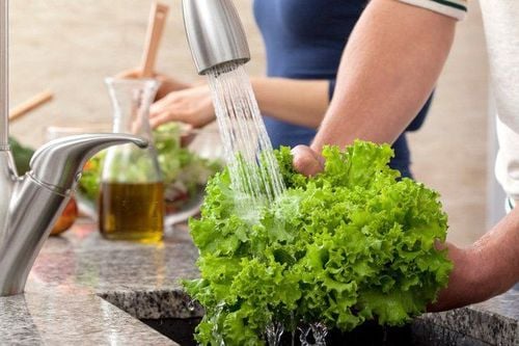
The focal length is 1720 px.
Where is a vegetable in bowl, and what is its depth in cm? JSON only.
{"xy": [170, 164], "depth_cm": 280.2}
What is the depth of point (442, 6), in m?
2.145
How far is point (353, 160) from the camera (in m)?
1.828
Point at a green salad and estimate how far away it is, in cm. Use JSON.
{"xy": [319, 249], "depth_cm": 174.9}
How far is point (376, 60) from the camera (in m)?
2.154
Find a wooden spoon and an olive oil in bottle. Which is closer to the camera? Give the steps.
Wooden spoon: at (30, 105), depth ~ 301.0 cm
Olive oil in bottle: at (132, 169), depth ~ 259.1 cm
Comparison: 259.1 < 301.0
Closer to the camera: olive oil in bottle
